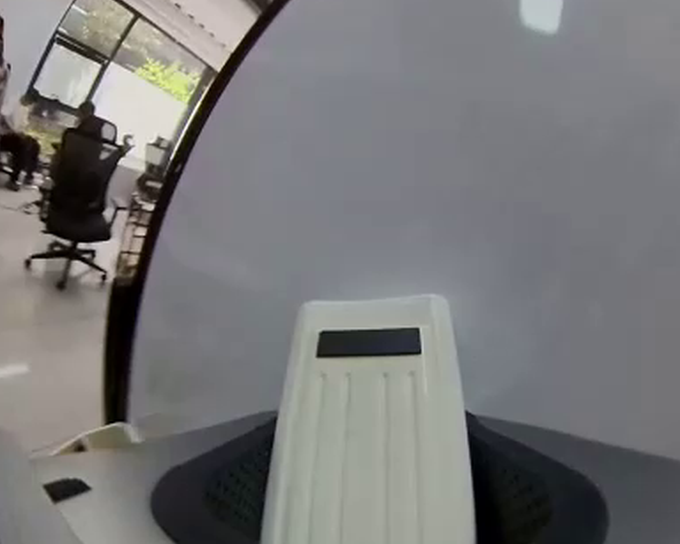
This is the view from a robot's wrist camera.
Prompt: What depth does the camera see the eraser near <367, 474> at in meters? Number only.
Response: 0.064

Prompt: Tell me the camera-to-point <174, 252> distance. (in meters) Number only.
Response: 0.178

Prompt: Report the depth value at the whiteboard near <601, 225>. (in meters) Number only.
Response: 0.066

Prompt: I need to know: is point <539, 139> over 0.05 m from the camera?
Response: Yes

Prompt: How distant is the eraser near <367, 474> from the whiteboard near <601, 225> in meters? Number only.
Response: 0.110

